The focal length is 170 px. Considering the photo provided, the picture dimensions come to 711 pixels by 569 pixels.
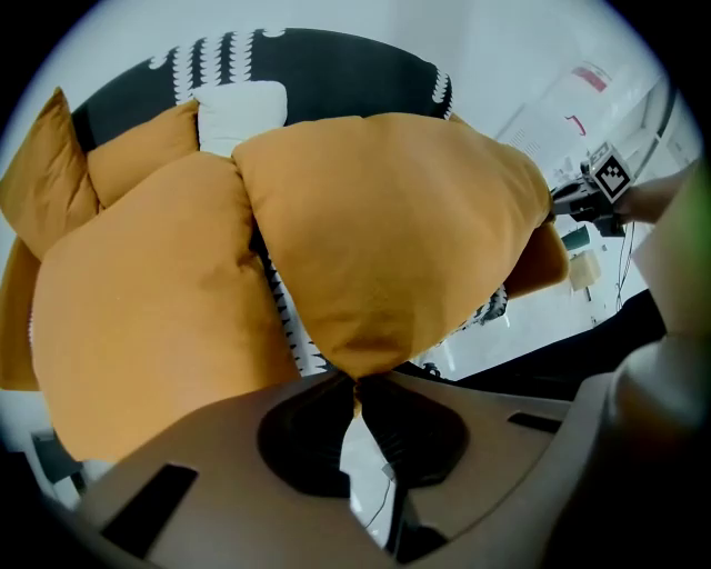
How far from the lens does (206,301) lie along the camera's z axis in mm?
102

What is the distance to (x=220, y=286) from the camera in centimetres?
11.9

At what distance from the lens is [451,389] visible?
62 millimetres

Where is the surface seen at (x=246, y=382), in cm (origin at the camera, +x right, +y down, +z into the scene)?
(-8.7, 7.8, 10.9)

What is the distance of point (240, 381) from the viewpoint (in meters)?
0.109

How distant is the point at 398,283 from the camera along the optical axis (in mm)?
108

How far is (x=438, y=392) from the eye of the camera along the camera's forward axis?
2.43 inches

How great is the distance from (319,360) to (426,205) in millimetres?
196

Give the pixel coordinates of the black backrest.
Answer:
(333, 78)

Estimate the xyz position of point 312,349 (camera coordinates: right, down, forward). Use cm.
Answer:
(-5.0, 7.6, 18.8)

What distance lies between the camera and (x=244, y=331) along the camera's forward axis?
117 millimetres

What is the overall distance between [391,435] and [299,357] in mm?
141

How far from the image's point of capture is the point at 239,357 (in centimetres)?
11.2
